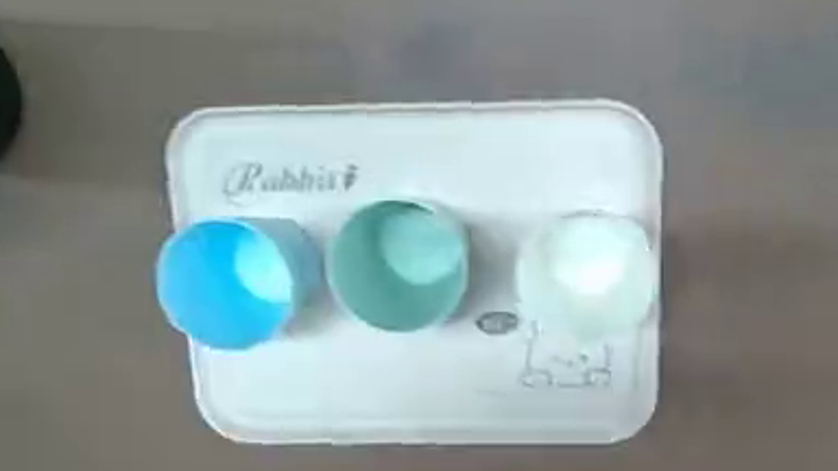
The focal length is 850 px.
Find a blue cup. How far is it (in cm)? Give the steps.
Position in the image: (238, 278)
Edges: (237, 219), (237, 349)
Span in the image = 349 - 219 = 130 px
Physical span ~ 7.8 cm
Depth = focal length * physical span / span in the image = 850 * 7.8 / 130 = 51.0 cm
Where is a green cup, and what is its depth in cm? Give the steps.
Position in the image: (398, 260)
Edges: (398, 201), (398, 330)
Span in the image = 330 - 201 = 129 px
Physical span ~ 8.2 cm
Depth = focal length * physical span / span in the image = 850 * 8.2 / 129 = 54.0 cm
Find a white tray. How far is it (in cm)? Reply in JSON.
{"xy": [509, 166], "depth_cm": 53.1}
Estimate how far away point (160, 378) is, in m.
0.574
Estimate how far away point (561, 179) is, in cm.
53.2
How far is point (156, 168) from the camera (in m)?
0.539
